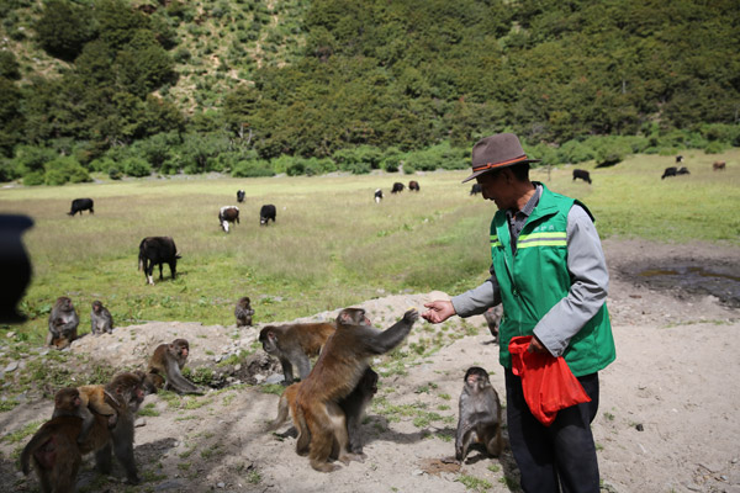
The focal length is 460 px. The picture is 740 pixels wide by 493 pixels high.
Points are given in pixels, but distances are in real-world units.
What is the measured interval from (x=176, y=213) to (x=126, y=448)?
1006 inches

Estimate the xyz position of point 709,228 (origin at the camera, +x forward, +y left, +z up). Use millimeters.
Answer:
(18812, -13872, 730)

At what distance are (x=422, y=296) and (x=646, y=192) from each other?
1072 inches

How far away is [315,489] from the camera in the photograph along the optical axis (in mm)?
4254

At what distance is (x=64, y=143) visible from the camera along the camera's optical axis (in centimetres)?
6488

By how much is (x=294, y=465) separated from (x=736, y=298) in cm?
1187

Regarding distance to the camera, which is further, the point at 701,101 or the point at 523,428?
the point at 701,101

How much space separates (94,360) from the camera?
8508mm

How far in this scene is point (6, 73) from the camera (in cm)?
7125

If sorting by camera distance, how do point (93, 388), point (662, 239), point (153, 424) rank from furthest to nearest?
point (662, 239)
point (153, 424)
point (93, 388)

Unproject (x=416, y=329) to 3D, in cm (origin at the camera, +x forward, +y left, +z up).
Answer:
(979, -98, -177)

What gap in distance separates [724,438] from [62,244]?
21.4 meters

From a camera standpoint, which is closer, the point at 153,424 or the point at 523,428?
the point at 523,428

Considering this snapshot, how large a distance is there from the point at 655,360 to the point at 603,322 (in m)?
5.44

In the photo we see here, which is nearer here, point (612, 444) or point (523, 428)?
point (523, 428)

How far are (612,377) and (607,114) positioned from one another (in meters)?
85.8

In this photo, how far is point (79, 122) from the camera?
7350 centimetres

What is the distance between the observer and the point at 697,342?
786cm

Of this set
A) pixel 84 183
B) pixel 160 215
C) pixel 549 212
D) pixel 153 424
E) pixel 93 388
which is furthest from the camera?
pixel 84 183

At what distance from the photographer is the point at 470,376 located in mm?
4918

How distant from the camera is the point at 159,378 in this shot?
23.5 ft

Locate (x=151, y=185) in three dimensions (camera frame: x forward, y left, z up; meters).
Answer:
(51.03, 24.24, 6.76)

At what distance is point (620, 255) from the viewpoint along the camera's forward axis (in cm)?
1566
